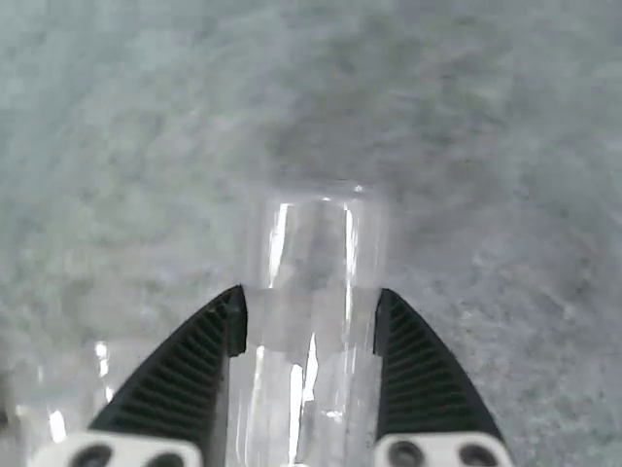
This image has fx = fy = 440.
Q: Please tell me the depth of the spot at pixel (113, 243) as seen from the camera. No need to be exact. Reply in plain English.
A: Seen from the camera, the spot at pixel (113, 243) lies at a depth of 16 centimetres.
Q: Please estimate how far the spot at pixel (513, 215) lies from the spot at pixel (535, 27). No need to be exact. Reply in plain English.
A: The distance of the spot at pixel (513, 215) from the spot at pixel (535, 27) is about 5 centimetres.
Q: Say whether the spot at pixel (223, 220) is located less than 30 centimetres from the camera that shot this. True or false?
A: True.
